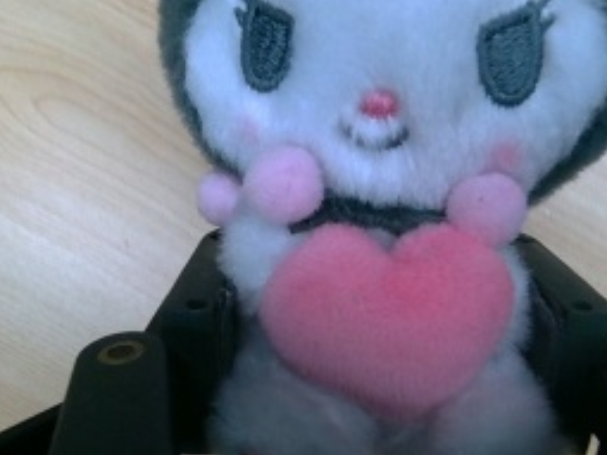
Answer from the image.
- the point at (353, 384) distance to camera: 0.07 metres.
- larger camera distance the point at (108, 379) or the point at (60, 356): The point at (60, 356).
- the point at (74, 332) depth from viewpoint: 0.21 metres.
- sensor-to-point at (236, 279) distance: 0.09 metres.
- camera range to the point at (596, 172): 0.19 metres.
